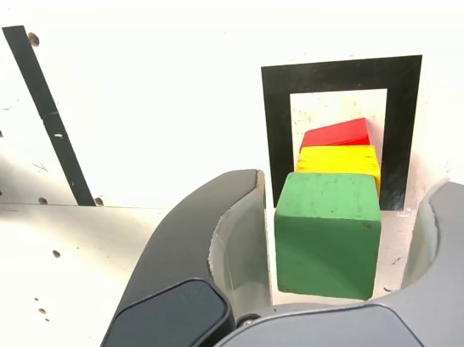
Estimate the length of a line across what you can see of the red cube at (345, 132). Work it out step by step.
Physical size ≈ 4.4 cm
Endpoints: (304, 134), (370, 131)
Size in the image = √((370 - 304)² + (134 - 131)²) = 66 px
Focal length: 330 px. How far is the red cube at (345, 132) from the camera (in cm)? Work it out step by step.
Depth = focal length · physical size / size in the image = 330 · 4.4 / 66 = 22.0 cm
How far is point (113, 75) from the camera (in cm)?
24.2
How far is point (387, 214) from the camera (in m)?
0.248
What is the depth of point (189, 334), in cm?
6.3
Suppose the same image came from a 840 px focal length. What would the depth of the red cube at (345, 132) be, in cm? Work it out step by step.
Depth = focal length · physical size / size in the image = 840 · 4.4 / 66 = 56.0 cm
